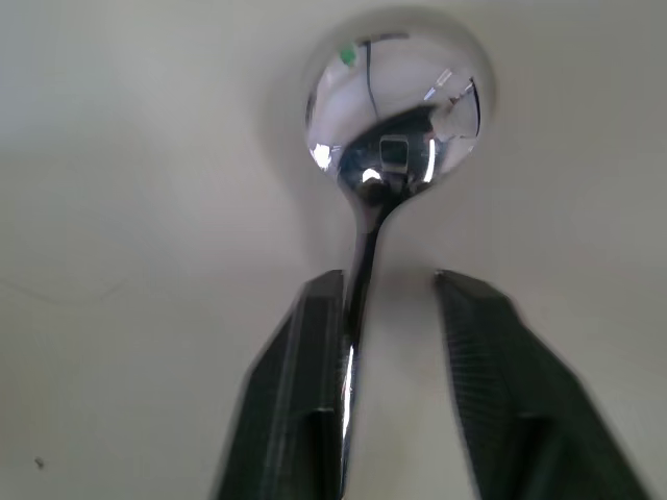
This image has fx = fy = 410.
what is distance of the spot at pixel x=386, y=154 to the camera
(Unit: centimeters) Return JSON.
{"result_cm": 8.7}
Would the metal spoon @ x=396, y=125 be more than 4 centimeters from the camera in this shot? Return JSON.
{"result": true}
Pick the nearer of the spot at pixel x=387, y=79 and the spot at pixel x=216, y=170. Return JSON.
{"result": "spot at pixel x=387, y=79"}
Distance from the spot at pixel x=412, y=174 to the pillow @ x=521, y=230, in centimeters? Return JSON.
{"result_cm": null}
